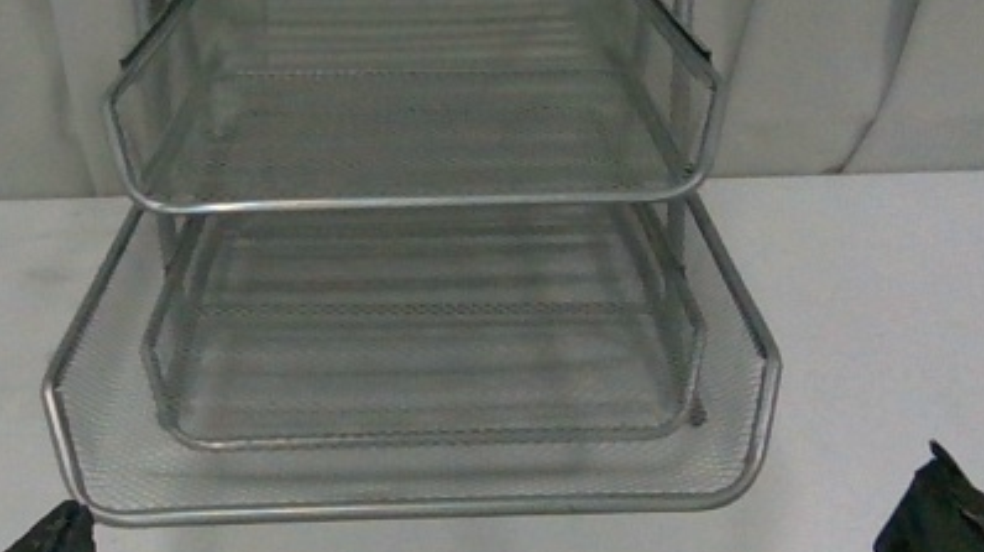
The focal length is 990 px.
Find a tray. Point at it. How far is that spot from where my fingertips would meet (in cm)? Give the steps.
Where the fingertips would meet: pixel (454, 505), depth ≈ 10.0 cm
Tray: pixel (241, 75), depth ≈ 68.9 cm
Forward = object depth − fingertip depth = 68.9 − 10.0 = 58.9 cm
Right of the fingertips ≈ -10.3 cm
Down from the fingertips ≈ -16.8 cm
Distance = √(forward² + right² + down²) = √(58.9² + (-10.3)² + (-16.8)²) = 62.1 cm
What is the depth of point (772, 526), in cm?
46.8
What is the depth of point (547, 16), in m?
0.710
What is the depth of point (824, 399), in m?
0.555
